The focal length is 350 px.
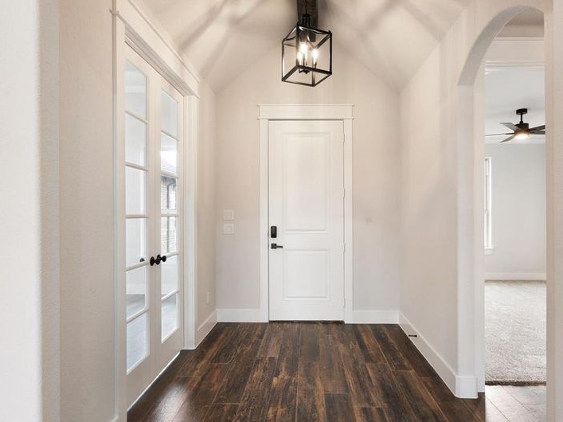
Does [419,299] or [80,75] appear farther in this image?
[419,299]

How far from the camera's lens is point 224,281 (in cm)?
394

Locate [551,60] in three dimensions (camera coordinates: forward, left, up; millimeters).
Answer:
(1415, -1110, 620)

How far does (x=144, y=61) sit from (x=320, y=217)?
7.51 ft

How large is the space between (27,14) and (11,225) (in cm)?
73

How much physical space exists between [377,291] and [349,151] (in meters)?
1.58

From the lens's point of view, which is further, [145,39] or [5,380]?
[145,39]

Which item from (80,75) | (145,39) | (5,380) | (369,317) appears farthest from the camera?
(369,317)

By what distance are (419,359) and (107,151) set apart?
9.08 feet

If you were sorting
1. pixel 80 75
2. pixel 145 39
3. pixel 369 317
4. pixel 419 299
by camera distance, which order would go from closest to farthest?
pixel 80 75 → pixel 145 39 → pixel 419 299 → pixel 369 317

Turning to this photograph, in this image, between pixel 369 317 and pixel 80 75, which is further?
pixel 369 317

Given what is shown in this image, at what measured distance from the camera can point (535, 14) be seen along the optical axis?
7.43 ft

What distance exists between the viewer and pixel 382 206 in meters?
3.87

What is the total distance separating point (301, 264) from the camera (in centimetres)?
394

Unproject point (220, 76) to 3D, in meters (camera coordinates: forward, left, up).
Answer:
(3.75, 0.63, 1.41)

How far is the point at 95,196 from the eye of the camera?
1.77 meters

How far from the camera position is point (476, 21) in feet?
6.67

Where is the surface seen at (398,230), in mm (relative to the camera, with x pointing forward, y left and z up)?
(3832, -1299, -217)

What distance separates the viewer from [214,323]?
380 cm

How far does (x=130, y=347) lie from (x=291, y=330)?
1761 millimetres

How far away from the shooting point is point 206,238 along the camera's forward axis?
11.8 feet

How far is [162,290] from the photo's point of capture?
2.77 m

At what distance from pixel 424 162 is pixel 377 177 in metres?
0.85
